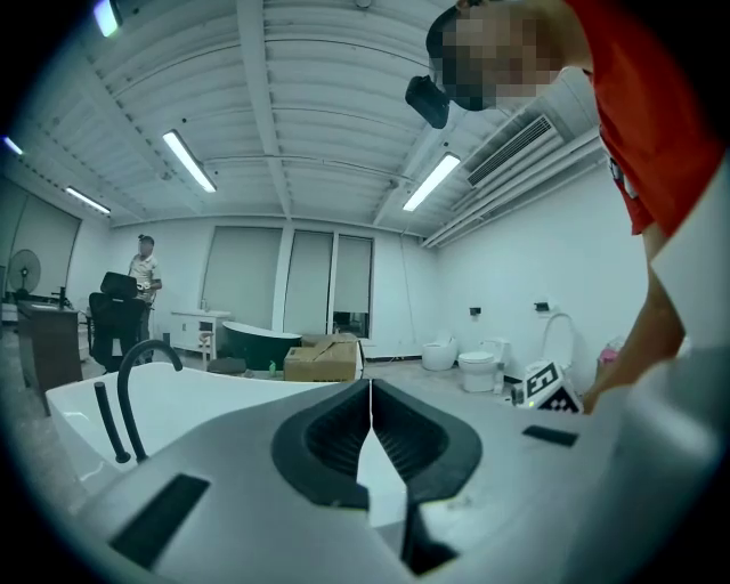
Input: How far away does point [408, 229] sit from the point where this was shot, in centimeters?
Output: Roughly 349.0 cm
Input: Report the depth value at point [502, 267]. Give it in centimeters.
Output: Roughly 222.9 cm
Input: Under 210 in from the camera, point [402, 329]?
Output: Yep
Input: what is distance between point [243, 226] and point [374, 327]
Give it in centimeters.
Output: Roughly 339.1 cm
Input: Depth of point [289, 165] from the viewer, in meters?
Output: Roughly 1.969 m
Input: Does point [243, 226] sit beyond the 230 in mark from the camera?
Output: Nope
